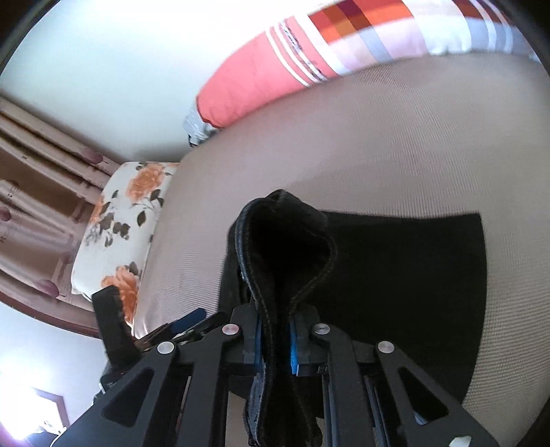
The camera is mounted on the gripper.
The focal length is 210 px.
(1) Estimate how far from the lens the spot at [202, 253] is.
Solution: 38 centimetres
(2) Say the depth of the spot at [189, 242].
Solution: 42 centimetres
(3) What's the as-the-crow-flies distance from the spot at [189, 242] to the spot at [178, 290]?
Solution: 10 centimetres
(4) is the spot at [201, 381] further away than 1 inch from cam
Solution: yes
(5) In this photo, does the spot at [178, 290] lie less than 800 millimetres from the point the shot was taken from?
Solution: yes
